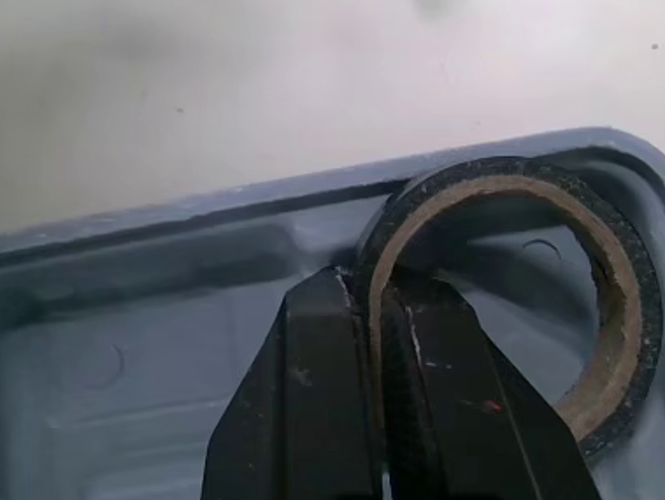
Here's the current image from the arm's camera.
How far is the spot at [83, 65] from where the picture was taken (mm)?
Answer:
123
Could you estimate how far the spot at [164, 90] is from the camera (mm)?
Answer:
122
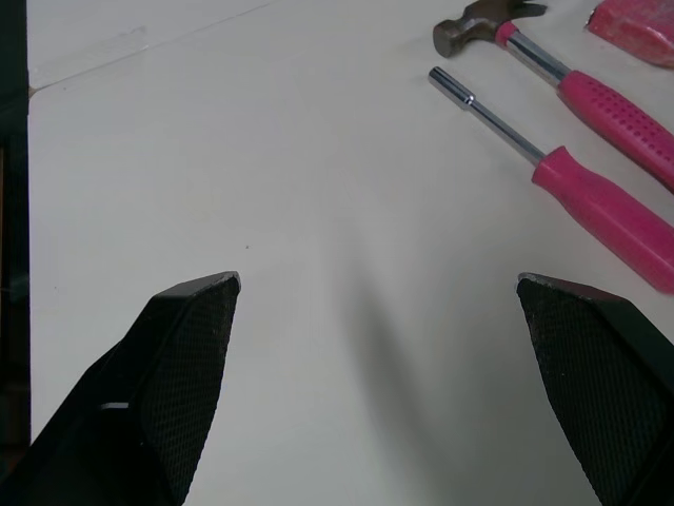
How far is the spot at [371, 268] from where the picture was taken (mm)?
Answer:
202
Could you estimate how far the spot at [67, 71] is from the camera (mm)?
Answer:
306
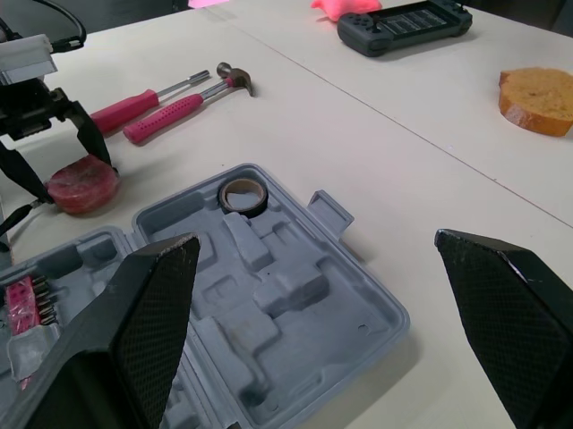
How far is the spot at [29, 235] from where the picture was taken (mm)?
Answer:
301
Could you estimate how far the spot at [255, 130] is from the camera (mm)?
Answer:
393
